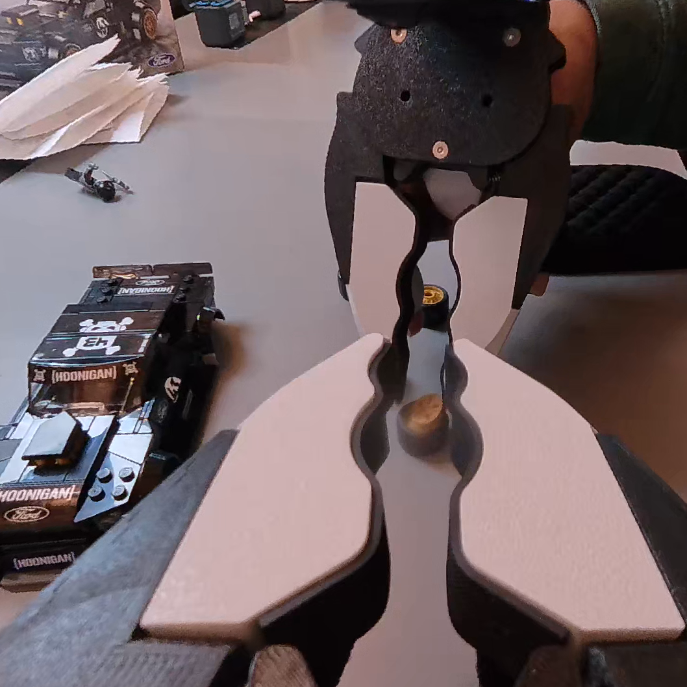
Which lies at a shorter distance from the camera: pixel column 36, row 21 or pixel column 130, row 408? pixel column 130, row 408
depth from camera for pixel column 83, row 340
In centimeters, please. roughly 25.3 cm
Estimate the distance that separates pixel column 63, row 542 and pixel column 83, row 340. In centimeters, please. roughly 8.9 cm
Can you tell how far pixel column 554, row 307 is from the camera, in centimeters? roughly 30.3 cm
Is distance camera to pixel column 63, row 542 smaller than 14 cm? no
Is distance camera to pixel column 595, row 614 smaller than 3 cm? no
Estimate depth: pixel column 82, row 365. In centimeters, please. roughly 24.1 cm
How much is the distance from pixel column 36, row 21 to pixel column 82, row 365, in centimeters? roughly 51.3 cm
